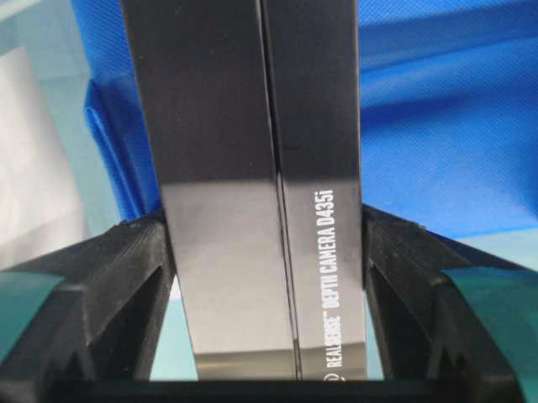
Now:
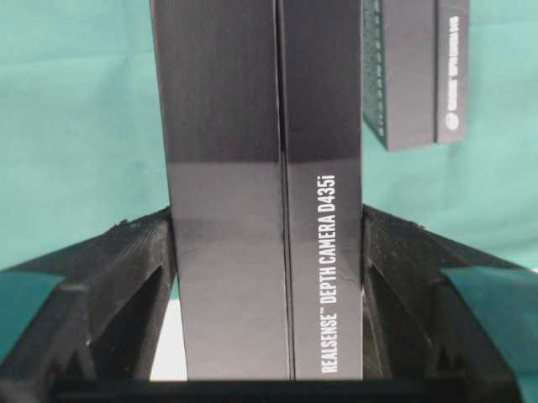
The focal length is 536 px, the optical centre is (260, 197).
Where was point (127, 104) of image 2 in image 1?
out of view
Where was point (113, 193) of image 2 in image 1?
out of view
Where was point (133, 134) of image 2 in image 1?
out of view
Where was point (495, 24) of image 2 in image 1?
out of view
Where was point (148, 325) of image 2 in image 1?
on the gripper
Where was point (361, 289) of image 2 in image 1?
moved
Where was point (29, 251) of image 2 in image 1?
out of view
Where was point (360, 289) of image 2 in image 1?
moved
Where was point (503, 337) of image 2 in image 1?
on the gripper
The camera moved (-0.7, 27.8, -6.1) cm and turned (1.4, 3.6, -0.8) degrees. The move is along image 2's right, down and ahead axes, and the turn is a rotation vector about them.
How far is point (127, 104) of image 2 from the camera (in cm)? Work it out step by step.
Match in image 1: out of view, so can't triangulate
Depth: about 41.6 cm
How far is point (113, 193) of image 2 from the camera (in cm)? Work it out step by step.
Match in image 1: out of view, so can't triangulate
Depth: about 45.0 cm
